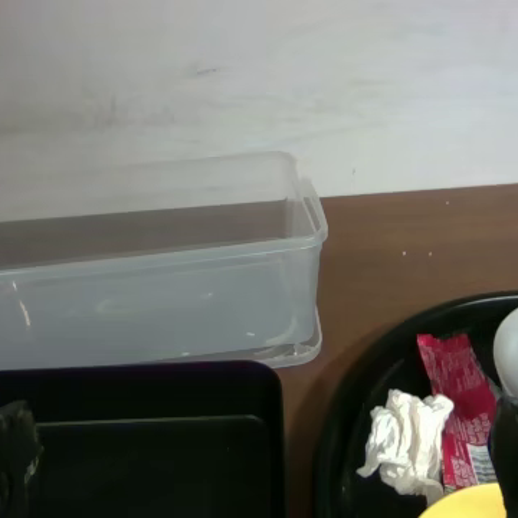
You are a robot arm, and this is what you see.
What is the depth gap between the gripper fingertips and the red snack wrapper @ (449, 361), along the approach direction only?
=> 19 cm
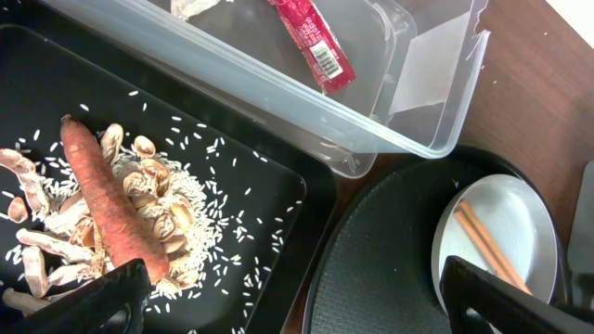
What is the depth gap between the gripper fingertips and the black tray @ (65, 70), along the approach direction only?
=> 15 cm
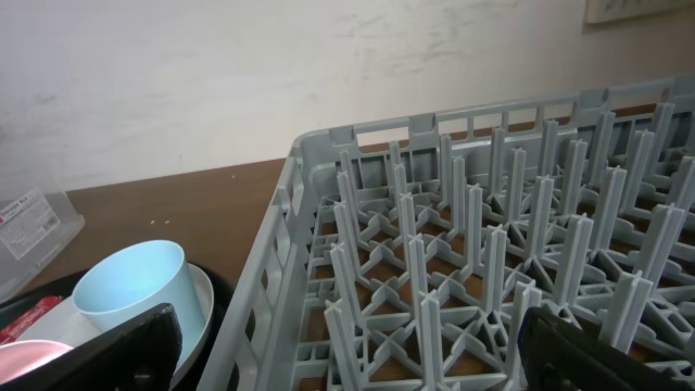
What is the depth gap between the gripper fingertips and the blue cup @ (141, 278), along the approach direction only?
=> 15 cm
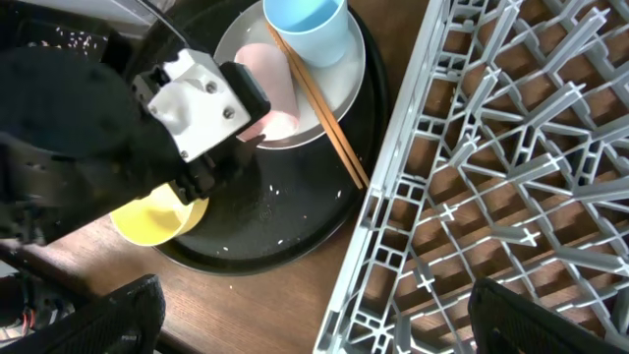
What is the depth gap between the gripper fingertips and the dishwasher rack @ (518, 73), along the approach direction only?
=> 25 cm
